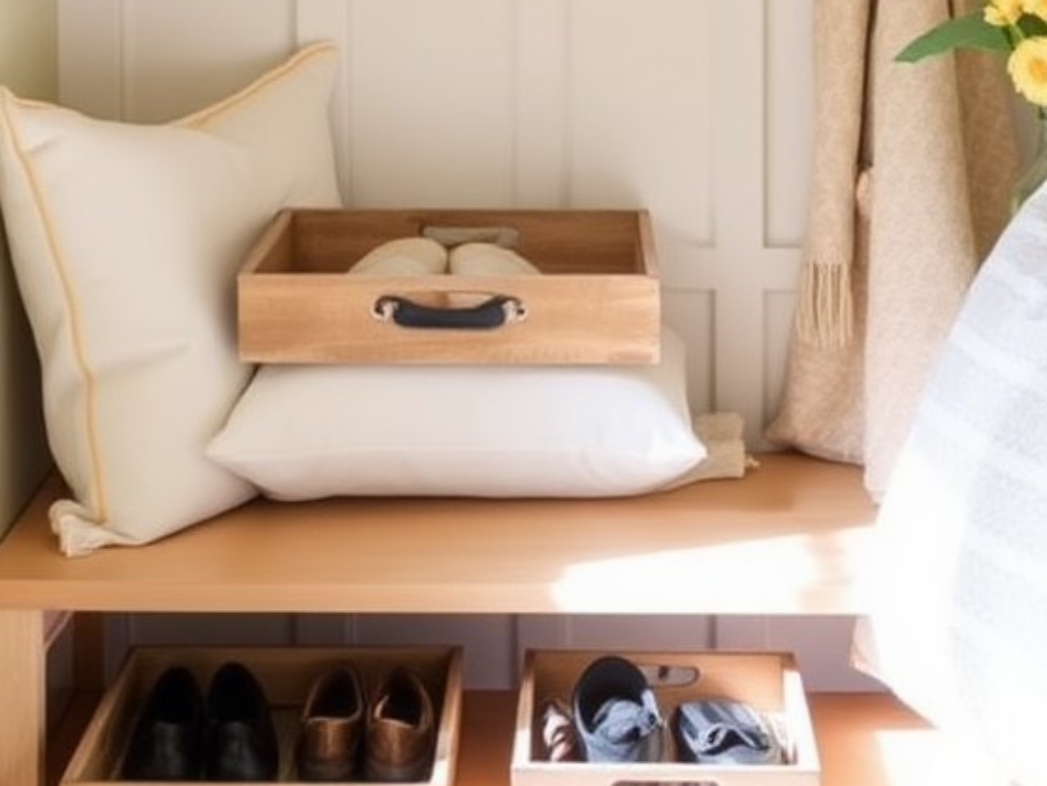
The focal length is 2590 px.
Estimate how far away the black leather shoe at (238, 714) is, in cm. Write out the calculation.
Edges: (240, 662), (239, 782)
Actual size across the view ≈ 11.6 cm
Apparent size = √((240 - 239)² + (782 - 662)²) = 120 px
Depth = focal length · actual size / apparent size = 2590 · 11.6 / 120 = 250.4 cm
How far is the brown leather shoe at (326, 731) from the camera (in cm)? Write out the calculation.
Edges: (337, 665), (325, 783)
Actual size across the view ≈ 11.2 cm
Apparent size = √((337 - 325)² + (783 - 665)²) = 119 px
Depth = focal length · actual size / apparent size = 2590 · 11.2 / 119 = 243.8 cm
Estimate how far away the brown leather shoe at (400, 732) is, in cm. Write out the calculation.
Edges: (403, 665), (399, 784)
Actual size across the view ≈ 11.2 cm
Apparent size = √((403 - 399)² + (784 - 665)²) = 119 px
Depth = focal length · actual size / apparent size = 2590 · 11.2 / 119 = 243.8 cm
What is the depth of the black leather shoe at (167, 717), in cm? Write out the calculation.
Edges: (169, 667), (168, 782)
Actual size across the view ≈ 11.0 cm
Apparent size = √((169 - 168)² + (782 - 667)²) = 115 px
Depth = focal length · actual size / apparent size = 2590 · 11.0 / 115 = 247.7 cm
